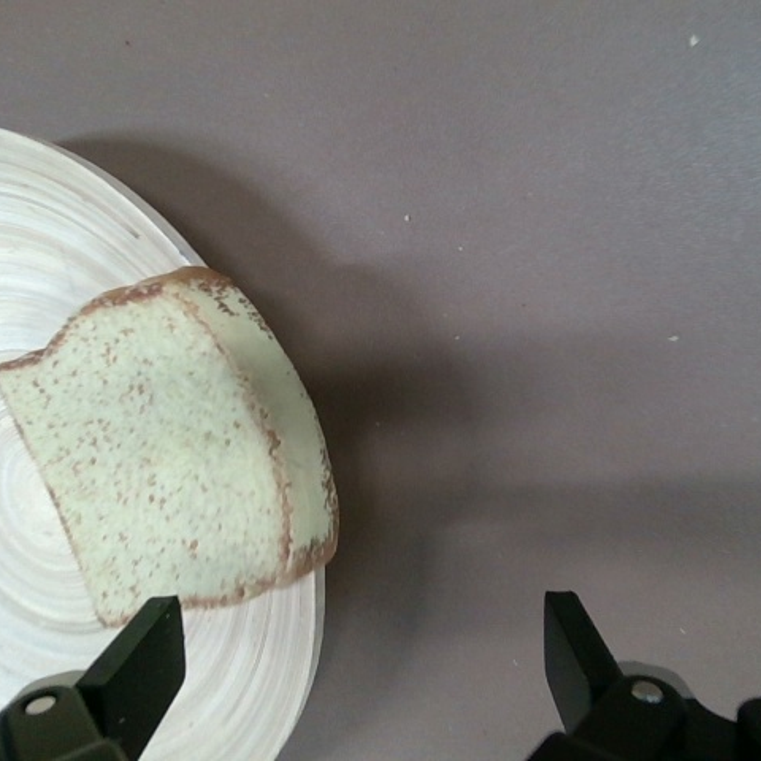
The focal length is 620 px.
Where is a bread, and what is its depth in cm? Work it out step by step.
Pixel: (164, 413)
Edges: (109, 291), (244, 600)
Apparent size = √((244 − 109)² + (600 − 291)²) = 337 px
Physical size ≈ 10.2 cm
Depth = focal length × physical size ÷ apparent size = 620 × 10.2 ÷ 337 = 18.8 cm
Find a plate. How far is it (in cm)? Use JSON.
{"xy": [11, 230], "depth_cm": 22.7}
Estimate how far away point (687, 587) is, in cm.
20.5
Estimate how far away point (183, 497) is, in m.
0.18
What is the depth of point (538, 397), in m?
0.21
